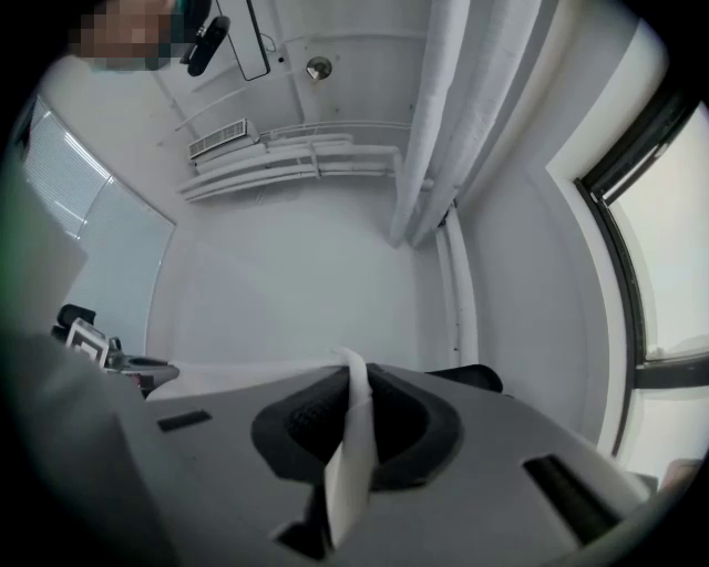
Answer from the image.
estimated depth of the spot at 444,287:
1.10 metres.
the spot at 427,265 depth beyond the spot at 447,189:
0.66 metres.
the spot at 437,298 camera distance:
1.40 metres.
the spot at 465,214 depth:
1.09 metres.
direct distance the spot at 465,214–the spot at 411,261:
0.62 metres.
